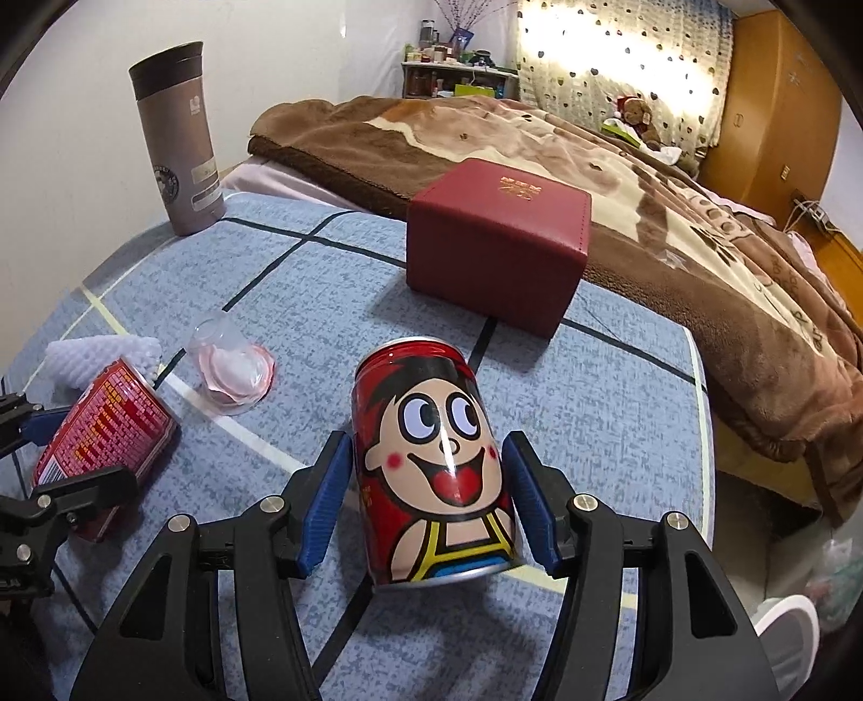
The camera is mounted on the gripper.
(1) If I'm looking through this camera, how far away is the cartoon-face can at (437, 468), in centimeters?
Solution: 9.1cm
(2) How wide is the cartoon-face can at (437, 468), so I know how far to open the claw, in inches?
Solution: 1.8in
